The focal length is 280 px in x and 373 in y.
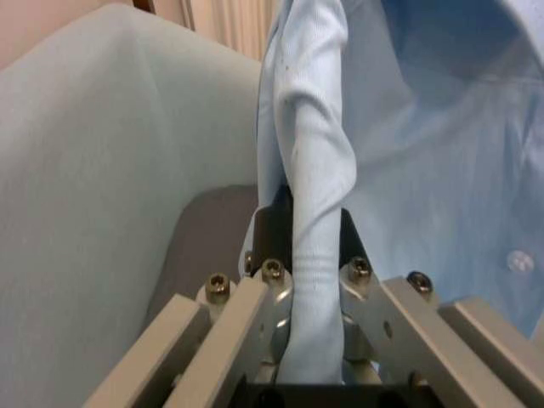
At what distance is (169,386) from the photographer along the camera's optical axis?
0.227ft

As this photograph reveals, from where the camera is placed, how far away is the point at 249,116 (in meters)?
0.620

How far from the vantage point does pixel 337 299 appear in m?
0.100

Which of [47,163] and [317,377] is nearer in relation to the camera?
[317,377]

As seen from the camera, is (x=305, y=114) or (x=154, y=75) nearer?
(x=305, y=114)

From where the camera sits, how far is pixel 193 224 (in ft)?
2.359

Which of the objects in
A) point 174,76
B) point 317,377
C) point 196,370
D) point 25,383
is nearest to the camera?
point 196,370

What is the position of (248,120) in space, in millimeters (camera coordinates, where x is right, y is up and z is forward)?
(-48, 145, 625)

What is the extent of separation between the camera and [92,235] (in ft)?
1.579

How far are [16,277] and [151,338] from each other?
1.412 feet

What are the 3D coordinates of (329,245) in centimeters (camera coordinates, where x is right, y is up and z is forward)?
(2.2, -1.1, 10.2)

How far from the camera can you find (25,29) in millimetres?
477

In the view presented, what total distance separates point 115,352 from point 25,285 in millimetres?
213

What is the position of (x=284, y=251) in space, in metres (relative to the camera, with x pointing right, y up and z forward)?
(0.006, -0.013, 0.109)

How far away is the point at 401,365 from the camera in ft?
0.254

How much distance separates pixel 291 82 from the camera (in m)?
0.106

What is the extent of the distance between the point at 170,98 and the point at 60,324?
0.387m

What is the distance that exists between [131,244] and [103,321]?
12.4 centimetres

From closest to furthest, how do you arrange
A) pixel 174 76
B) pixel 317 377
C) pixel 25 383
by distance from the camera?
pixel 317 377, pixel 25 383, pixel 174 76

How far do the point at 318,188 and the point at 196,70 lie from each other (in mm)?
563

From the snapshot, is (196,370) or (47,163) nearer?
(196,370)

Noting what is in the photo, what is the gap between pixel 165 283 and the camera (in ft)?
2.162

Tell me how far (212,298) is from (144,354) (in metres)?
0.027
